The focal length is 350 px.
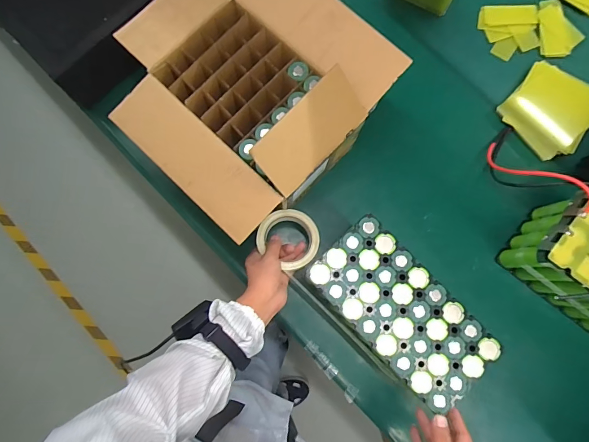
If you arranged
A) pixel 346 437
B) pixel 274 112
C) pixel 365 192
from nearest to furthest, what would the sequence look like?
pixel 274 112, pixel 365 192, pixel 346 437

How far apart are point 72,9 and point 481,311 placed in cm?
94.6

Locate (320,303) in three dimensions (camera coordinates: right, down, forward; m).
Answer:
(0.042, 0.136, 0.585)

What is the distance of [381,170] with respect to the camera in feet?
2.212

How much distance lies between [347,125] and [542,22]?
50.1cm

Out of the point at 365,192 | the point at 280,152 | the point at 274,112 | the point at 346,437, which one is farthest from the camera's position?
the point at 346,437

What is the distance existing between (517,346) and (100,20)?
1002mm

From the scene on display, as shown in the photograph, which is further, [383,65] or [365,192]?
[365,192]

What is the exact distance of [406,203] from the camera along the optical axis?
679mm

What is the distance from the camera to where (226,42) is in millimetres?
580

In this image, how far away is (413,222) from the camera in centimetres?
67.3

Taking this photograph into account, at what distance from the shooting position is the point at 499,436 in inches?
24.37

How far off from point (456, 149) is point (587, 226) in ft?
0.796

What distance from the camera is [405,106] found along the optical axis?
68.8cm

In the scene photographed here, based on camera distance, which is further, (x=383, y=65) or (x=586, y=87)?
(x=586, y=87)

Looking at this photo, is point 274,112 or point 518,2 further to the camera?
point 518,2

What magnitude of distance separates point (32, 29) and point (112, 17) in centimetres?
17.6

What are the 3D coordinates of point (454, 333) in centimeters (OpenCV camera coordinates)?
(22.6, 16.0, 51.1)

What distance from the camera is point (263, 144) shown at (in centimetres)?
48.2

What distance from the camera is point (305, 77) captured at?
0.565 metres

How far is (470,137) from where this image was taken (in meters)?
0.692

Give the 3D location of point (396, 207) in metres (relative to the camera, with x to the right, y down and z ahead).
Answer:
(0.192, -0.025, 0.675)

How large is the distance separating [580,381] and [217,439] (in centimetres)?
61.5
